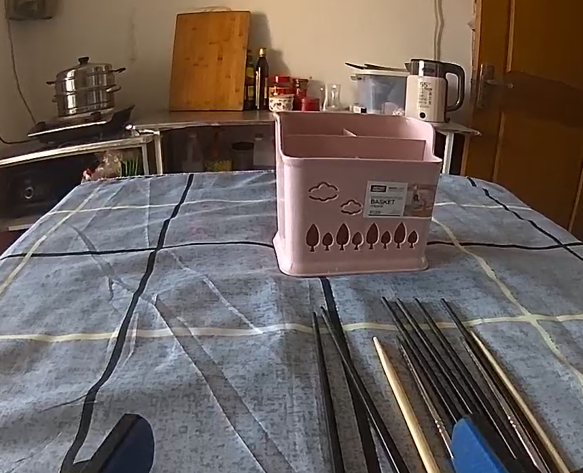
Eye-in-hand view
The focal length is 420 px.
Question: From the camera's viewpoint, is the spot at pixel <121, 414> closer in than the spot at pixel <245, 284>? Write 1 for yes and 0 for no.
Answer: 1

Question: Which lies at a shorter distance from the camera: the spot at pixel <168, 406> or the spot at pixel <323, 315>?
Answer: spot at pixel <168, 406>

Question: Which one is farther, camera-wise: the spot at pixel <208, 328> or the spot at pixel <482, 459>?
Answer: spot at pixel <208, 328>

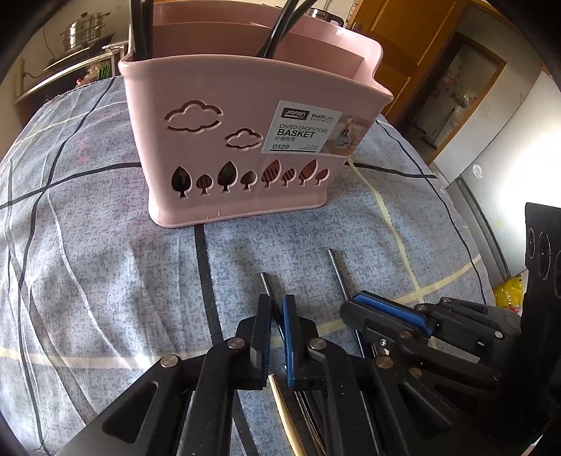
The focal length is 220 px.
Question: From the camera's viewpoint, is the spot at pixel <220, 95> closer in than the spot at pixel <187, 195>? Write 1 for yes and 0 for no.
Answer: 1

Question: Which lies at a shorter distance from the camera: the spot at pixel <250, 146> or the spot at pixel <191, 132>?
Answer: spot at pixel <191, 132>

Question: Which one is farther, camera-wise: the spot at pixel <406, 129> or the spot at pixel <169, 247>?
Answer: spot at pixel <406, 129>

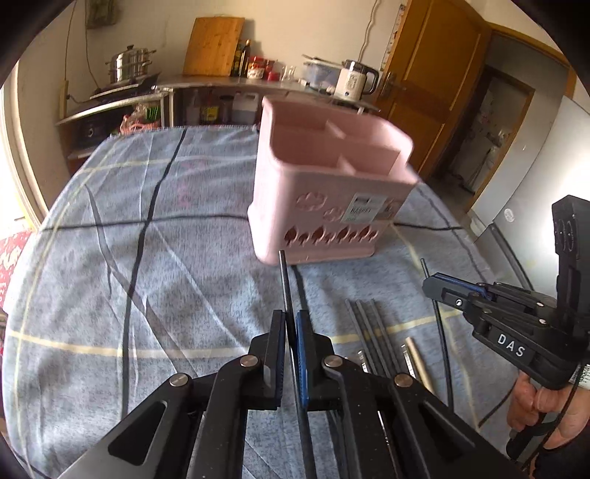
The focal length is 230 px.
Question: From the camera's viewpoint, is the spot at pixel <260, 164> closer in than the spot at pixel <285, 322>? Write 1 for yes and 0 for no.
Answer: 0

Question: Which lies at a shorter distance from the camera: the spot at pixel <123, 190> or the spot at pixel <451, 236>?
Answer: spot at pixel <123, 190>

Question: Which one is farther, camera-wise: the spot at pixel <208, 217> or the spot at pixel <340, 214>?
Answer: spot at pixel <208, 217>

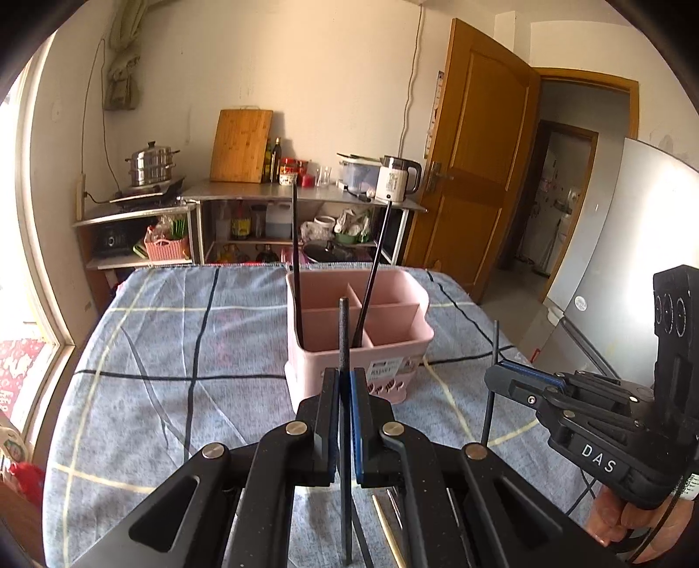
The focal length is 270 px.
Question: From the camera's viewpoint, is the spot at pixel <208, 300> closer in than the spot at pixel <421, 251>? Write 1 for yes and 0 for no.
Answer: 1

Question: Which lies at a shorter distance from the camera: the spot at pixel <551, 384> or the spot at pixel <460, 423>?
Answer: spot at pixel <551, 384>

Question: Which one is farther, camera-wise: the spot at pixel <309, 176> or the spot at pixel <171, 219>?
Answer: spot at pixel <309, 176>

